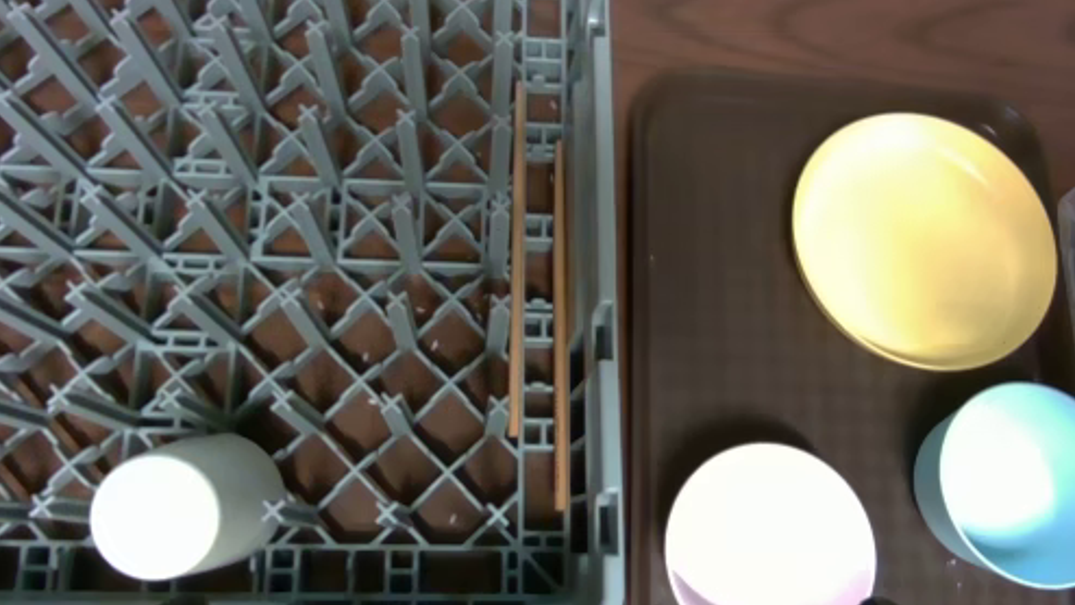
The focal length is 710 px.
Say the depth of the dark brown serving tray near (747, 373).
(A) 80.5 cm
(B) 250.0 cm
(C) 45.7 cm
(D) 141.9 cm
C

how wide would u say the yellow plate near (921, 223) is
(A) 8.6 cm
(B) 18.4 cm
B

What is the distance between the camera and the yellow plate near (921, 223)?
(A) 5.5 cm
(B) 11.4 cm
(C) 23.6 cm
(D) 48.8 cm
D

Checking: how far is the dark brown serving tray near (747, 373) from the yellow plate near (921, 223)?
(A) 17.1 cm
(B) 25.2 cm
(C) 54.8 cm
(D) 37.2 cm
A

